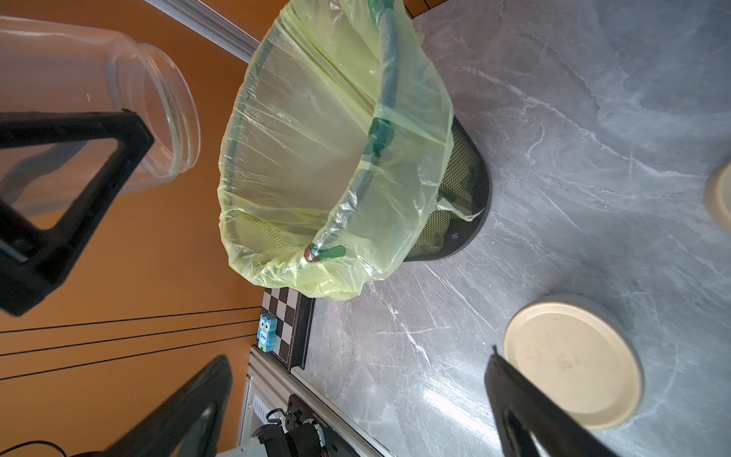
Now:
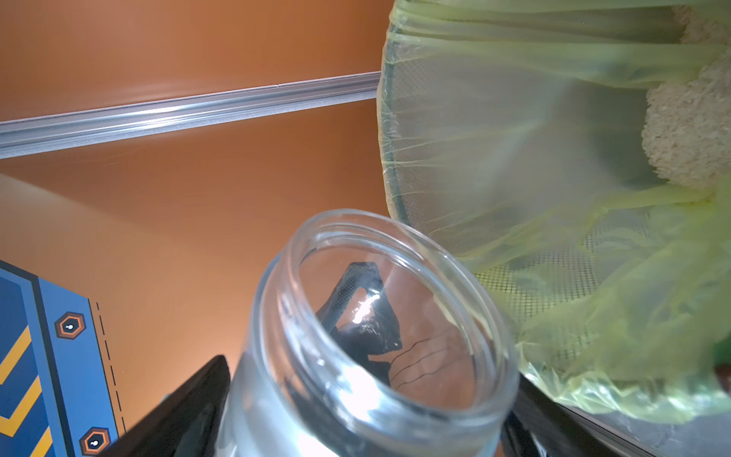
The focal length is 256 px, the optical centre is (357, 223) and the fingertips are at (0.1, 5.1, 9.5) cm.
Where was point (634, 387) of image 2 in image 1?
[282, 263]
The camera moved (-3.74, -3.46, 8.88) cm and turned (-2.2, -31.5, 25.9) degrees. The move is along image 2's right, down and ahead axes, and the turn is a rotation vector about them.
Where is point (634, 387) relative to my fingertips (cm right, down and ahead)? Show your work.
Match in image 1: (282, 263)
Lens distortion: small
With the camera's turn undone = (282, 263) rotated by (2.2, 31.5, -25.9) degrees = (445, 250)
Parallax in x = 445 - 634 = -189 px
Pixels from centre = 445 - 357 = 88 px
Depth = (focal length * move right - pixels from centre * move ahead) / parallax = (256 * (-3.74) - 88 * 8.88) / (-189) = (-957.44 - 781.44) / (-189) = -1738.88 / (-189) = 9.2 cm
Right of the camera: about 10.0 cm
Down from the camera: about 5.5 cm
From the fingertips = (right, down, depth) - fingertips = (10.0, 5.5, 9.2) - (0.1, 5.1, 9.5) = (9.9, 0.4, -0.3) cm
If I closed now, would that point be between the fingertips? no
